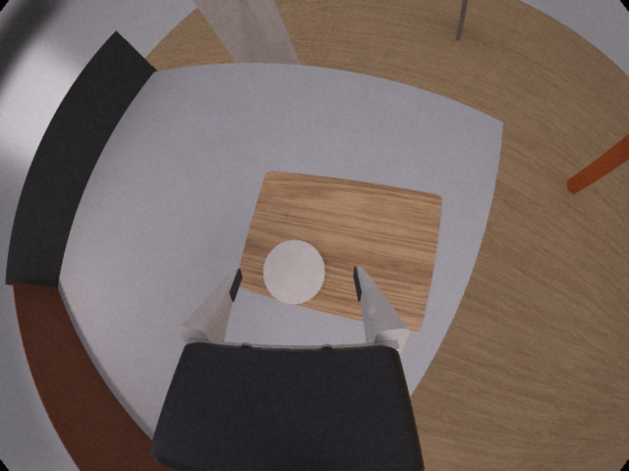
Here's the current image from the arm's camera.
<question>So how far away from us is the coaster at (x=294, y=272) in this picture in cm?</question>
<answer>~35.7 centimeters.</answer>
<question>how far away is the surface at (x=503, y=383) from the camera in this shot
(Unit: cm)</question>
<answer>~82.3 centimeters.</answer>
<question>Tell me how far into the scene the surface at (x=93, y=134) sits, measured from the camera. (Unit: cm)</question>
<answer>~57.8 centimeters.</answer>
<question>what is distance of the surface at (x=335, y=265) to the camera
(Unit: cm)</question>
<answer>~34.9 centimeters.</answer>
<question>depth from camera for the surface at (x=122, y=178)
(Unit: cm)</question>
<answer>~54.6 centimeters.</answer>
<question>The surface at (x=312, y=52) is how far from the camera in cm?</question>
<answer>~157.0 centimeters.</answer>
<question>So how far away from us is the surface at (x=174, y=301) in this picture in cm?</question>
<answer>~40.7 centimeters.</answer>
